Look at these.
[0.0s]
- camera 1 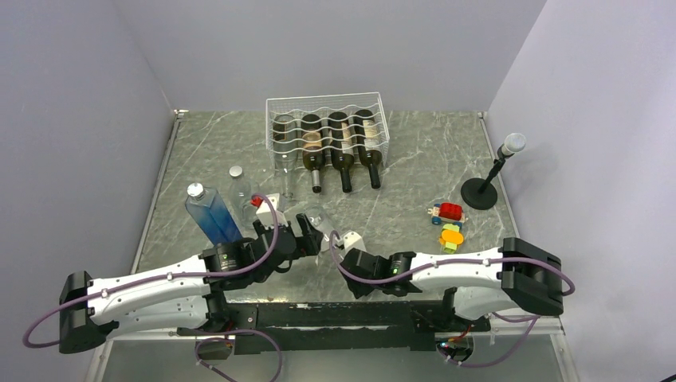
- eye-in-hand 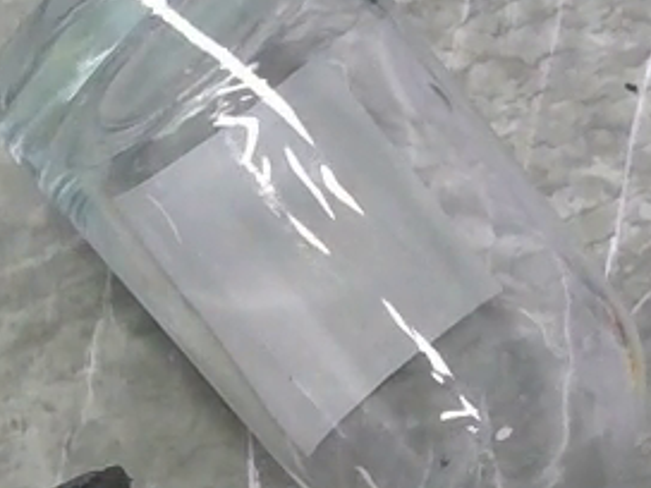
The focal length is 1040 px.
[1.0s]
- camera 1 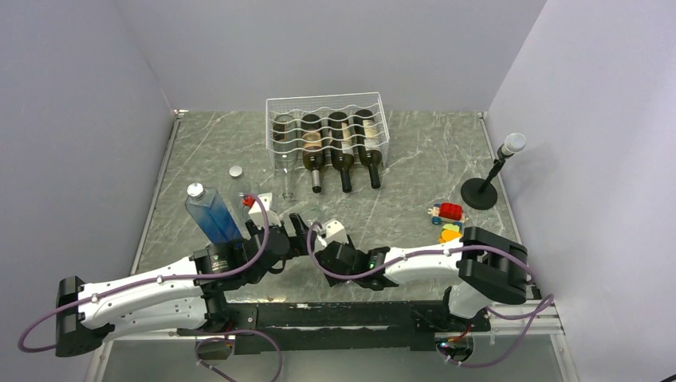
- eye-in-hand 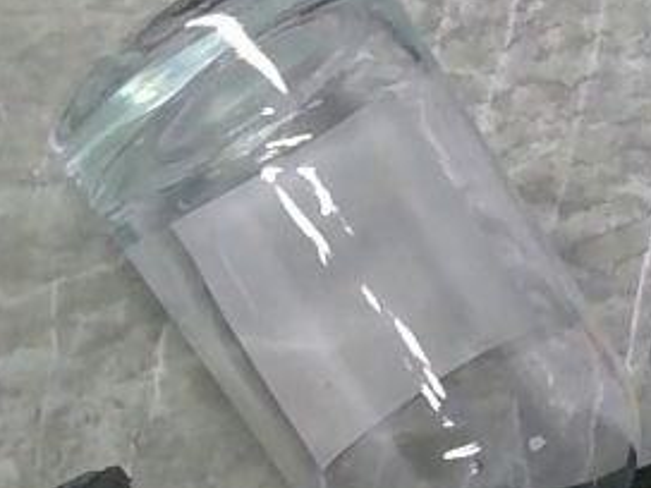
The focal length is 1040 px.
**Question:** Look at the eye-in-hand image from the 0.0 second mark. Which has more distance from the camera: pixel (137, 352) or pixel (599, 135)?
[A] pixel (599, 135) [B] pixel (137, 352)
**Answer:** A

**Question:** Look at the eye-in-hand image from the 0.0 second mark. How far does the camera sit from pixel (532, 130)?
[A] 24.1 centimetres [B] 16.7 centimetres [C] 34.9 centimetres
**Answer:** C

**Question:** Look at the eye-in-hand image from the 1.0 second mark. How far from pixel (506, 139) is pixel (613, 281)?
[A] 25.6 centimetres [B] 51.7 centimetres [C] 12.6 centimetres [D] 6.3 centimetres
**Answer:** D

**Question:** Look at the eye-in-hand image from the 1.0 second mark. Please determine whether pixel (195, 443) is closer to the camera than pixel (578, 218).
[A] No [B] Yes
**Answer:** B

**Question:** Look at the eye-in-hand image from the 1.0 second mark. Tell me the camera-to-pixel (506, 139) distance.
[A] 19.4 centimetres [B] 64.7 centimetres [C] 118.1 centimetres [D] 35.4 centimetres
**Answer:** D

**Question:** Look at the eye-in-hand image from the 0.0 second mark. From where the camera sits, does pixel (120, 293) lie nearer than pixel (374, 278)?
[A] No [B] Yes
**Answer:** A

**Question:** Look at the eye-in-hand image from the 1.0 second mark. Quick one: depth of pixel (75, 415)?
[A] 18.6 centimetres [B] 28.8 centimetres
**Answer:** B

